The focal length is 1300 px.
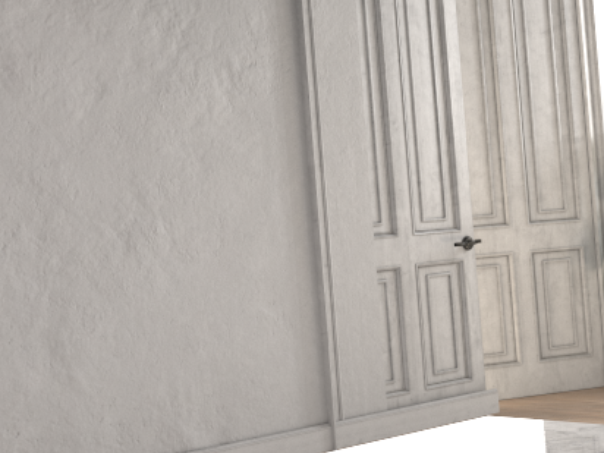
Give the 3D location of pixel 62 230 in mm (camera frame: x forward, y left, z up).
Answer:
(5845, 1049, -18)

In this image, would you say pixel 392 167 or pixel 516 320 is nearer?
pixel 392 167

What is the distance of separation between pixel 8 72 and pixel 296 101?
1.57 m

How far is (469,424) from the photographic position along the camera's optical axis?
15.0ft

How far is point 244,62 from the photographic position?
6.50 m

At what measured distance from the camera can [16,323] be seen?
569cm

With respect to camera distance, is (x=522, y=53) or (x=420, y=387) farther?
(x=522, y=53)

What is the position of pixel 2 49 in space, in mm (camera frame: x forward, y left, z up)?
(5714, 1283, 765)

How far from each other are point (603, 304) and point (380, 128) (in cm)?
207

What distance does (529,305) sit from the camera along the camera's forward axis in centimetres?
799

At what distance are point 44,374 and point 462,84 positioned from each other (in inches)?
133

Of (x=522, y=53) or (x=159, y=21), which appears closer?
(x=159, y=21)

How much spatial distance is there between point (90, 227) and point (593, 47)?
375 centimetres

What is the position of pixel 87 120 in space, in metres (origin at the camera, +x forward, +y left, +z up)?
(5.95, 0.96, 0.48)

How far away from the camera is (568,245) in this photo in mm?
8070

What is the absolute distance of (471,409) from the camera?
7.30 metres

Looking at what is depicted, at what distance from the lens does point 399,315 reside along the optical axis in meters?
7.09

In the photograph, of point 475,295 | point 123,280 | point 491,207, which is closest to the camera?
point 123,280

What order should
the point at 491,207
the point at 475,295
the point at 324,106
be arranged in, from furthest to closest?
1. the point at 491,207
2. the point at 475,295
3. the point at 324,106

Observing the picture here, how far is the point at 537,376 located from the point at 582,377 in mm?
315

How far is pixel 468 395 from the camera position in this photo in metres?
7.31

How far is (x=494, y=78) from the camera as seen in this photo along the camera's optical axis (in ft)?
26.2

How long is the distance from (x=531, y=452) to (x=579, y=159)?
444cm
